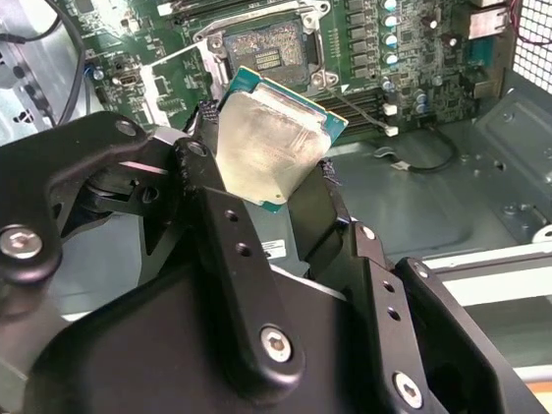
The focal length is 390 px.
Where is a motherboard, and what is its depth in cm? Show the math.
Position in the image: (382, 28)
Endpoints: (83, 39), (495, 39)
Apparent size = 495 - 83 = 412 px
Physical size ≈ 30.3 cm
Distance = focal length × physical size / apparent size = 390 × 30.3 / 412 = 28.7 cm
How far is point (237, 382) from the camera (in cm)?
5.9
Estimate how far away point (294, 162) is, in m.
0.149
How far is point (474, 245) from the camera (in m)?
0.229
